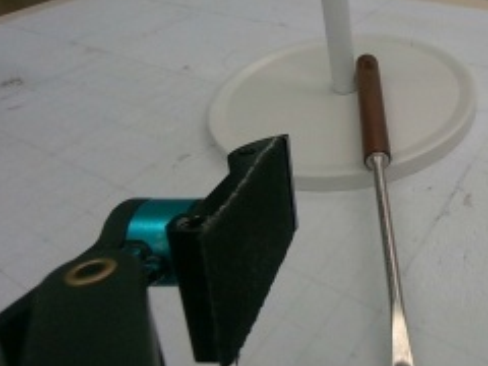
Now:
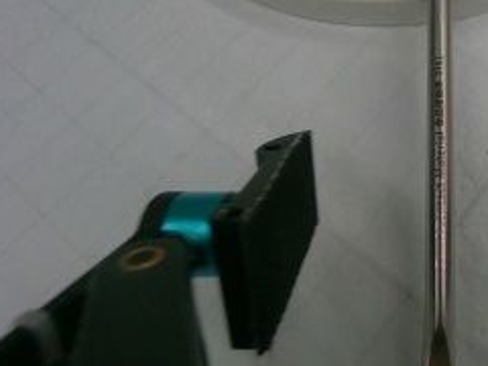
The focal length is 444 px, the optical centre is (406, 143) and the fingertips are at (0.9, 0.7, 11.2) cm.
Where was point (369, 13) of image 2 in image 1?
[340, 183]
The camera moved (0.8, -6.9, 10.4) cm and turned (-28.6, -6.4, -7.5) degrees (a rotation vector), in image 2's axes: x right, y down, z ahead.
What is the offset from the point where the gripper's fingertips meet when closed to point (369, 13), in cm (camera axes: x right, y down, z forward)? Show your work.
Match in image 1: (340, 183)
Lens distortion: small
With the camera's turn undone = (340, 183) rotated by (28.6, 6.4, 7.5) degrees = (398, -55)
Shift in y = -55 − 13 = -68 px
Pixels from centre = -55 − 143 = -198 px
Depth = (focal length × move down − pixels from centre × move ahead) / shift = (444 × (-6.9) − (-198) × 10.4) / (-68) = (-3063.6 − (-2059.2)) / (-68) = -1004.4 / (-68) = 14.8 cm
Right of the camera = (x − centre x) × depth / focal length = (369 − 406) × 14.8 / 444 = -1.2 cm
Down from the camera = (y − centre y) × depth / focal length = (13 − 143) × 14.8 / 444 = -4.3 cm
Offset = (right, down, depth) − fingertips = (-1.2, -4.3, 14.8) − (0.9, 0.7, 11.2) = (-2.1, -5.0, 3.6) cm
Would closing now pinch that exact spot? no
